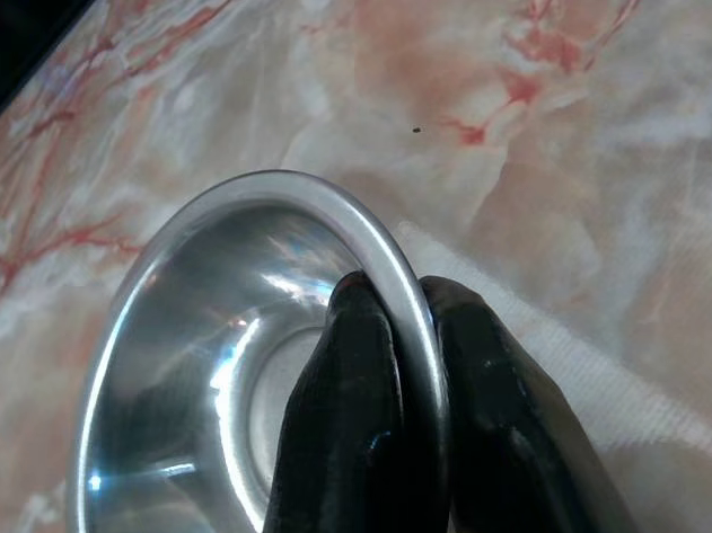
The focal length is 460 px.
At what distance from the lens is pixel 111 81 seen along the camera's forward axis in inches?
14.26

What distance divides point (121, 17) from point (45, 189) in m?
0.206

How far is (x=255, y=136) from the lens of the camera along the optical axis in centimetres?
21.4

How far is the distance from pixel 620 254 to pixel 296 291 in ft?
0.289

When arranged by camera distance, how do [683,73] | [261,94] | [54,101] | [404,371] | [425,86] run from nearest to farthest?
[404,371] → [683,73] → [425,86] → [261,94] → [54,101]

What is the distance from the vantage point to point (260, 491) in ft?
0.441

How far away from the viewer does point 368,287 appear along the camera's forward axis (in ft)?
0.283

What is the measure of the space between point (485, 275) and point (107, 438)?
0.385ft

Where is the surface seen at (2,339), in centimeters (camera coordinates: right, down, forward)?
(-20.8, 4.3, 26.3)

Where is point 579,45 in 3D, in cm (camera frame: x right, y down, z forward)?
(7.4, -7.3, 14.8)

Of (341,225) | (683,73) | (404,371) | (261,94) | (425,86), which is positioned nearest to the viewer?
(404,371)

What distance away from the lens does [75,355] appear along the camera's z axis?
213mm

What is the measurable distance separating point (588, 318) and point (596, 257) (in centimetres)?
1.7

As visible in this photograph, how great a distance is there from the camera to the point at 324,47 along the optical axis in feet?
0.716

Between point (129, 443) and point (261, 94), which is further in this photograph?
point (261, 94)

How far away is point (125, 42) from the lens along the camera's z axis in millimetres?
388

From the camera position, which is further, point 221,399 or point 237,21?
point 237,21

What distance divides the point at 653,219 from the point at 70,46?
58.7cm

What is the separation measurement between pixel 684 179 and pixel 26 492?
255mm

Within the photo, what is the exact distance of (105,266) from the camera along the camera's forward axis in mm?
236

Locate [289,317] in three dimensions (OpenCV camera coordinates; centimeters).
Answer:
(-2.1, 1.6, 14.1)

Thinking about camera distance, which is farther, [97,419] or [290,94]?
[290,94]

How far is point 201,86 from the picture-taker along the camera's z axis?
0.885 ft
